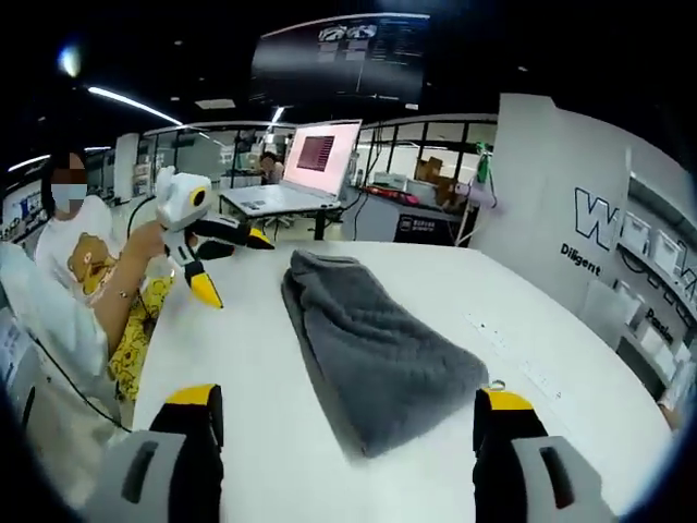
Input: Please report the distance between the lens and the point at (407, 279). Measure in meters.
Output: approximately 0.559 m
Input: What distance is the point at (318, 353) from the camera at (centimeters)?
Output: approximately 26.6 cm
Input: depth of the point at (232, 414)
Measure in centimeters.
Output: approximately 18.6 cm
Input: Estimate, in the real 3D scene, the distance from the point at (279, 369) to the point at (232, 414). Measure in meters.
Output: approximately 0.085 m
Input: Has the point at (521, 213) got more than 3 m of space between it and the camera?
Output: no
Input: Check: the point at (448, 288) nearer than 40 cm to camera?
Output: no
